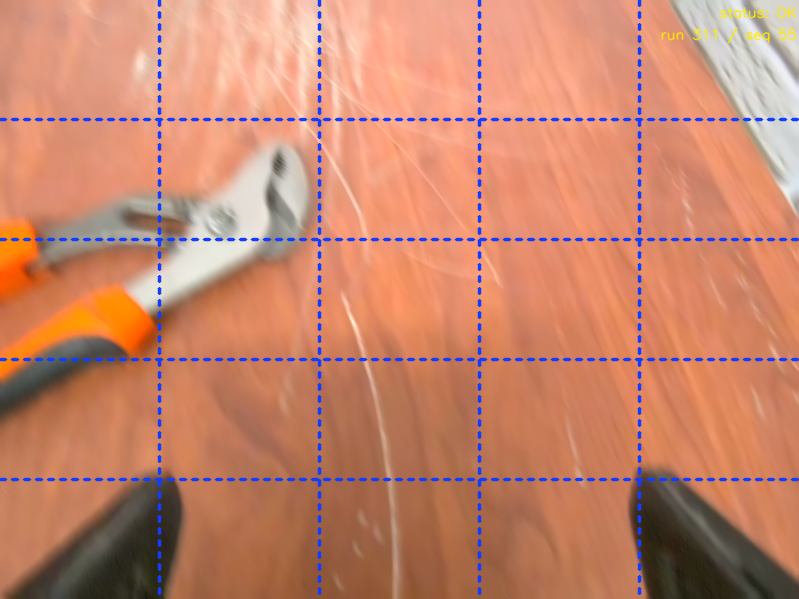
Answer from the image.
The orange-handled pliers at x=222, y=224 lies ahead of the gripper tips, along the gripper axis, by 8.6 cm.
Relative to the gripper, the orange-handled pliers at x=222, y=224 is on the left.
